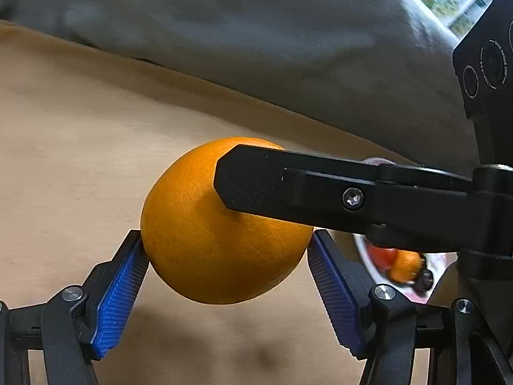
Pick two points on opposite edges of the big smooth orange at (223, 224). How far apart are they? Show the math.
Physical span ≈ 5.8 cm
Edge pixels: (193, 149), (252, 297)
Apparent span = √((252 - 193)² + (297 - 149)²) = 159 px
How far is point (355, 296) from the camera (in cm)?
7.3
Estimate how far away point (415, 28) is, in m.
0.216
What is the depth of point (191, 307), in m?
0.182
